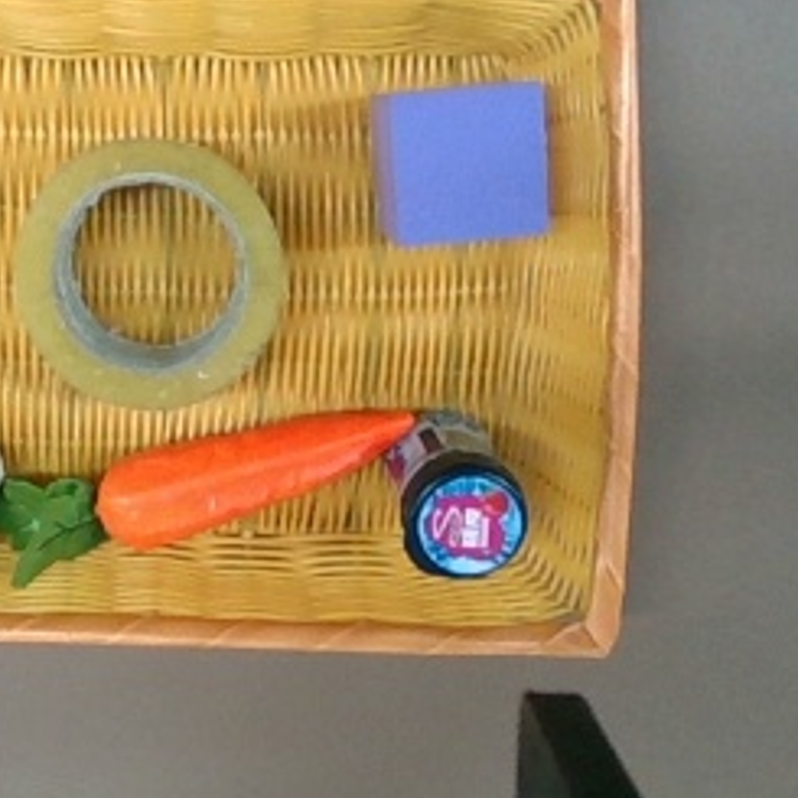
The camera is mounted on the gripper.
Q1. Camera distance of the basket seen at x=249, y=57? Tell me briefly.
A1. 553 millimetres from the camera.

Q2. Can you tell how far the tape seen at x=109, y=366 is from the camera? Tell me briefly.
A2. The camera is 523 millimetres from the tape seen at x=109, y=366.

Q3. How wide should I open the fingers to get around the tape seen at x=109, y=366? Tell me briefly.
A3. My estimate is 111 millimetres.

